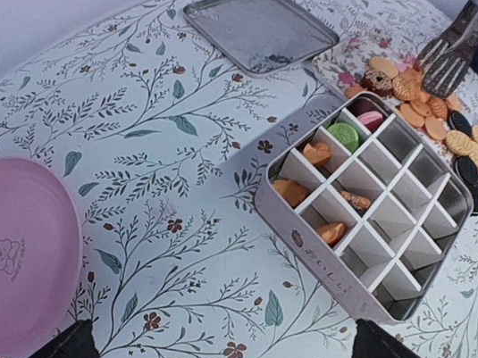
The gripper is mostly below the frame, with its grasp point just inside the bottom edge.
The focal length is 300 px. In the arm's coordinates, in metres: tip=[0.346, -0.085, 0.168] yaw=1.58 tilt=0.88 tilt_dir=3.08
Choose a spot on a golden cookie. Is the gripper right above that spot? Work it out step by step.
Golden cookie: pixel (459, 143)
Spot straight below the gripper: (208, 328)
Error right in the picture ≈ 0.347 m
Error up in the picture ≈ 0.208 m
Picture right, in the arm's axes = (cos(yaw), sin(yaw)) = (cos(1.58), sin(1.58)) = (-0.009, 1.000)
Picture up, in the arm's axes = (-sin(yaw), cos(yaw)) = (-1.000, -0.009)
Move = error right × picture right + error up × picture up = 0.347 × (-0.009, 1.000) + 0.208 × (-1.000, -0.009) = (-0.211, 0.345) m
Target = tip + move = (0.346, -0.085) + (-0.211, 0.345) = (0.135, 0.260) m
Distance to move = √((-0.211)² + 0.345²) = 0.404 m
Lined up (within 0.02 m)? 0.404 ≥ 0.02, so no
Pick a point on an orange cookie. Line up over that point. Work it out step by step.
Orange cookie: pixel (415, 118)
Spot straight below the gripper: (208, 328)
Error right in the picture ≈ 0.278 m
Error up in the picture ≈ 0.244 m
Picture right, in the arm's axes = (cos(yaw), sin(yaw)) = (cos(1.58), sin(1.58)) = (-0.009, 1.000)
Picture up, in the arm's axes = (-sin(yaw), cos(yaw)) = (-1.000, -0.009)
Move = error right × picture right + error up × picture up = 0.278 × (-0.009, 1.000) + 0.244 × (-1.000, -0.009) = (-0.247, 0.276) m
Target = tip + move = (0.346, -0.085) + (-0.247, 0.276) = (0.099, 0.191) m
Distance to move = √((-0.247)² + 0.276²) = 0.370 m
Already lined up (within 0.02 m)? 0.370 ≥ 0.02, so no
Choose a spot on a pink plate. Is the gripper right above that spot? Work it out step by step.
Pink plate: pixel (10, 229)
Spot straight below the gripper: (208, 328)
Error right in the picture ≈ -0.204 m
Error up in the picture ≈ 0.075 m
Picture right, in the arm's axes = (cos(yaw), sin(yaw)) = (cos(1.58), sin(1.58)) = (-0.009, 1.000)
Picture up, in the arm's axes = (-sin(yaw), cos(yaw)) = (-1.000, -0.009)
Move = error right × picture right + error up × picture up = -0.204 × (-0.009, 1.000) + 0.075 × (-1.000, -0.009) = (-0.073, -0.205) m
Target = tip + move = (0.346, -0.085) + (-0.073, -0.205) = (0.273, -0.290) m
Distance to move = √((-0.073)² + (-0.205)²) = 0.218 m
Lined up (within 0.02 m)? 0.218 ≥ 0.02, so no
